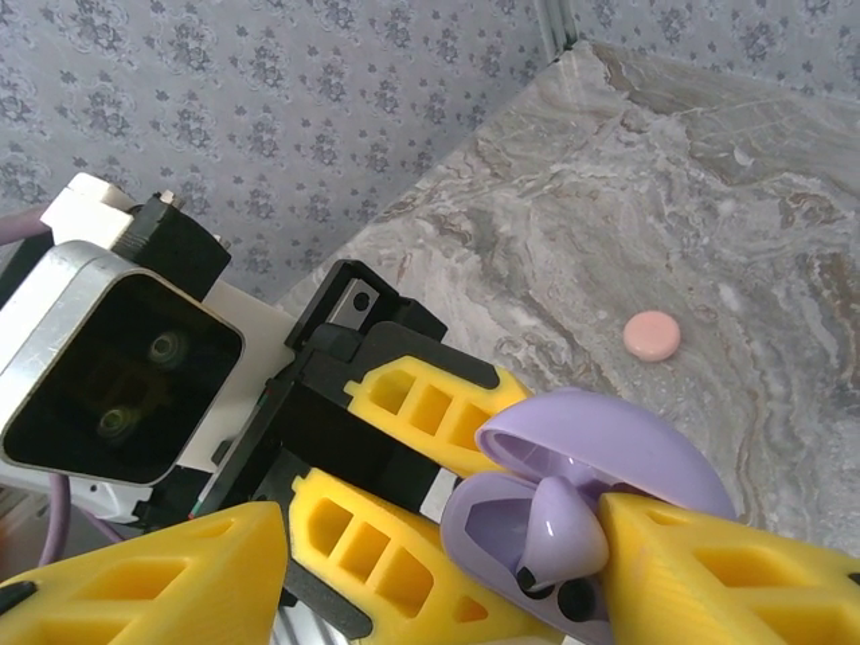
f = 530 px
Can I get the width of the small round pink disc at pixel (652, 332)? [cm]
My estimate is 4.8 centimetres.
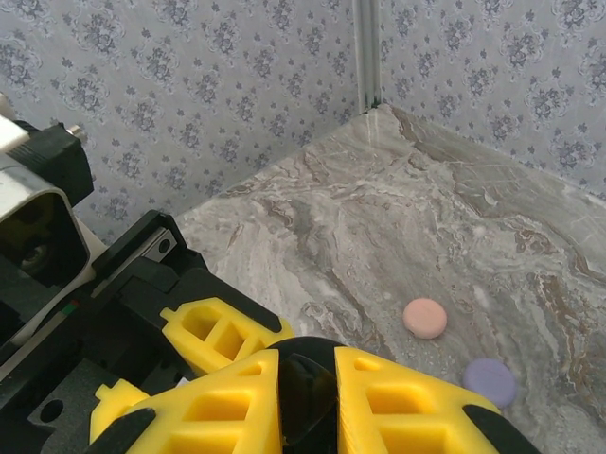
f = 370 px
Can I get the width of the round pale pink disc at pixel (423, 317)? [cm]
My estimate is 4.8 centimetres.
